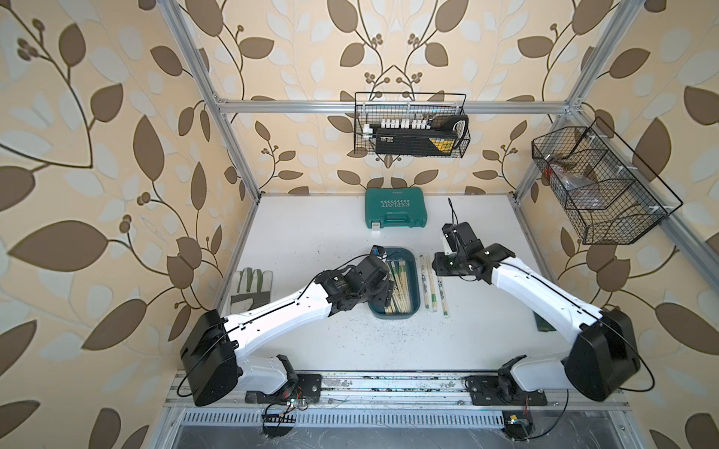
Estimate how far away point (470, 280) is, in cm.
72.2
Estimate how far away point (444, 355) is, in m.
0.82
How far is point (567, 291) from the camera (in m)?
0.97
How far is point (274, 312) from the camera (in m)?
0.47
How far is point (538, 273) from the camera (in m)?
0.99
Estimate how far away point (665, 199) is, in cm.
64.3
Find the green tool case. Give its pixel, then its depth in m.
(385, 207), 1.117 m
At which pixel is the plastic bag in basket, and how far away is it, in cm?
(582, 191), 71.2 cm
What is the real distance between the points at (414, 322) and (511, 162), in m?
0.75
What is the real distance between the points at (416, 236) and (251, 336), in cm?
76.0
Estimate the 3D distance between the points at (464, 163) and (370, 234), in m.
0.48
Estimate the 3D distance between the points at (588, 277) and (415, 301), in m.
0.56
